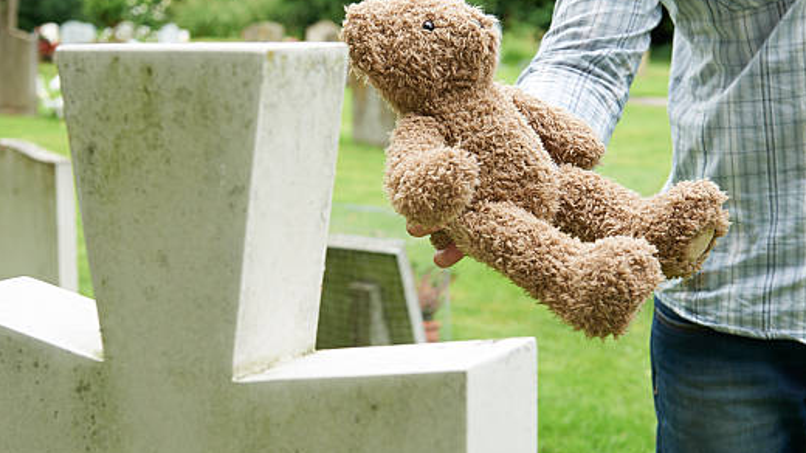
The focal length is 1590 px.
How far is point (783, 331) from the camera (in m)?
1.568
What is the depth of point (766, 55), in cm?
150.3
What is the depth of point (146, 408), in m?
1.312
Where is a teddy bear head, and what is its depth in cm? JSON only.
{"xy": [420, 45], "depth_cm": 121.7}
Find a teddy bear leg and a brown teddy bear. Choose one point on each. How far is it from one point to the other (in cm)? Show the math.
Teddy bear leg: at (563, 266), depth: about 119.8 cm
Brown teddy bear: at (516, 168), depth: about 123.8 cm
Difference in the image plane: about 8.2 cm
Depth difference = 123.8 - 119.8 = 4.0 cm
Straight-line distance = sqrt(difference in the image plane^2 + depth difference^2) = sqrt(8.2^2 + 4.0^2) = 9.1 cm
